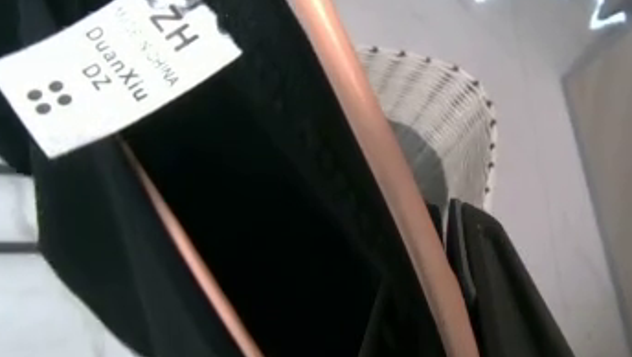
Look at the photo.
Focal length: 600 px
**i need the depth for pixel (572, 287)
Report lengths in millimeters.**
Roughly 1275 mm from the viewpoint.

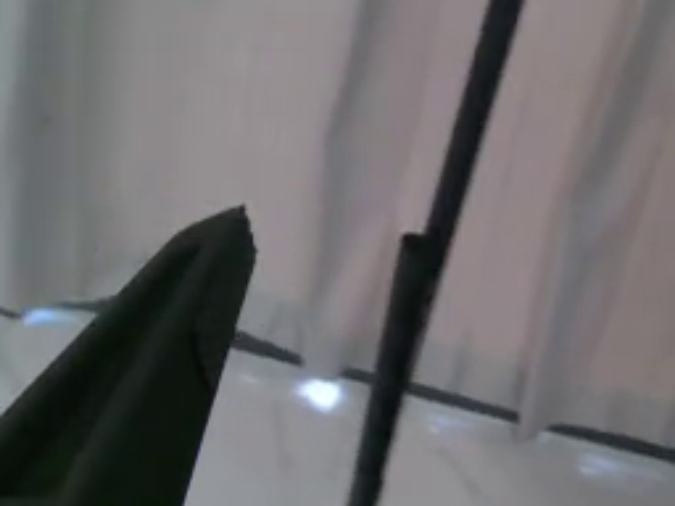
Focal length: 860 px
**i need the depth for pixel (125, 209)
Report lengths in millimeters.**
Roughly 1570 mm from the viewpoint.

